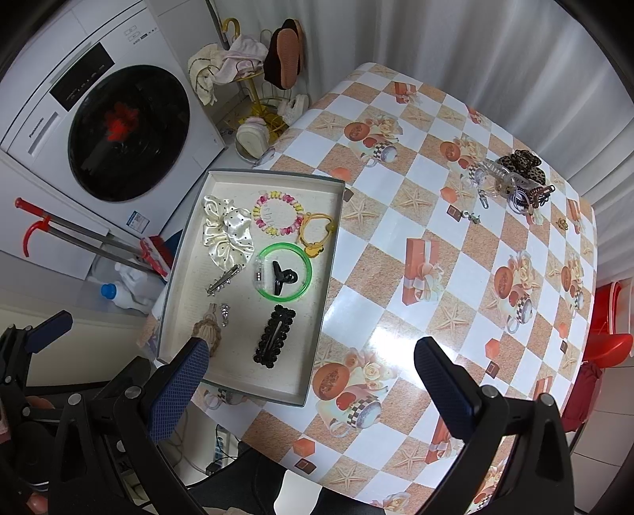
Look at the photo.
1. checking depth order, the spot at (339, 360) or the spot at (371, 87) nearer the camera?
It's the spot at (339, 360).
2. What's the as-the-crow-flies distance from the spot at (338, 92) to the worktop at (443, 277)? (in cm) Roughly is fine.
Looks like 41 centimetres.
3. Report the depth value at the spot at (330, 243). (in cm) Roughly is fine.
About 32 centimetres from the camera.
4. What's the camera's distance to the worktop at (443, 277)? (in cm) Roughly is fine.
Depth: 31 centimetres.
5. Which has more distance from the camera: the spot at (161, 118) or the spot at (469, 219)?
The farther one is the spot at (161, 118).
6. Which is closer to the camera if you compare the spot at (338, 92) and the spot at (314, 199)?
The spot at (314, 199) is in front.
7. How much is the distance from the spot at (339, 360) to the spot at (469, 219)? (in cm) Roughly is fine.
roughly 29 centimetres
